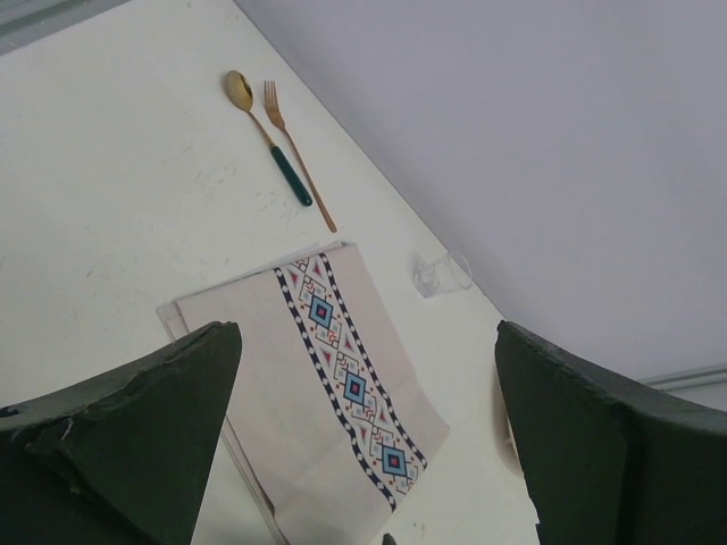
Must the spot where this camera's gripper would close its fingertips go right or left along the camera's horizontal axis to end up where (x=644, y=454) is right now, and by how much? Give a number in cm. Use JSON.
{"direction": "right", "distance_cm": 4.4}

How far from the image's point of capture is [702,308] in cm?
80.5

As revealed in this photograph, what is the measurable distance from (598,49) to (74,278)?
2.103 ft

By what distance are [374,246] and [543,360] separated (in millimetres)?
547

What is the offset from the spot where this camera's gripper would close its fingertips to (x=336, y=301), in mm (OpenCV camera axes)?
(-33, 12, 399)

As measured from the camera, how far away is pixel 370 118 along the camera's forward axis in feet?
2.313

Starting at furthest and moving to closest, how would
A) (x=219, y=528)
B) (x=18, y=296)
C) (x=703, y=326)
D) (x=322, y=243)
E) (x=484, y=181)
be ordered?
(x=703, y=326), (x=484, y=181), (x=322, y=243), (x=219, y=528), (x=18, y=296)

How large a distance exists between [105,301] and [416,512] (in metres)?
0.410

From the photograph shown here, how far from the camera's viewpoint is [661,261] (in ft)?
2.488

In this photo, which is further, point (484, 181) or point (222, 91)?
point (484, 181)

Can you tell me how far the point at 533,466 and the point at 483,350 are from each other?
0.705m

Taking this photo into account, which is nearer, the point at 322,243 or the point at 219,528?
the point at 219,528

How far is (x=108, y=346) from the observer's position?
339mm

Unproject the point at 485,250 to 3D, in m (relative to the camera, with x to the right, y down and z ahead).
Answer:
(0.227, -0.050, 0.831)

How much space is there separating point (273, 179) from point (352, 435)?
1.025 ft

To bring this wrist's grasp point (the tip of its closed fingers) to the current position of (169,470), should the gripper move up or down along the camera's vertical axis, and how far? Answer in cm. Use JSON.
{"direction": "down", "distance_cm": 2.6}

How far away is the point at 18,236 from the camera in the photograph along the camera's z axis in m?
0.321

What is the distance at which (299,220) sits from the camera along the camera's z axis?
55.1 centimetres

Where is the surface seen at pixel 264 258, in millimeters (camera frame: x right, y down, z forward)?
(-109, -21, 489)

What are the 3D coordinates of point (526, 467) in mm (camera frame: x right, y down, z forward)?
(44, 51, 120)

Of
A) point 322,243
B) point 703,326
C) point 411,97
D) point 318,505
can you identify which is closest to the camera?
point 318,505

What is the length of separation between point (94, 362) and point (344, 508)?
0.877ft

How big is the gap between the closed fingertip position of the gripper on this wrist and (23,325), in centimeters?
28.2

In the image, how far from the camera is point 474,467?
2.110 feet

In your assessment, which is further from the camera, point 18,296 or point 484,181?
point 484,181

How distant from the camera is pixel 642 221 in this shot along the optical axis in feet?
2.347

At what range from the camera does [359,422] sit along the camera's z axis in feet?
1.625
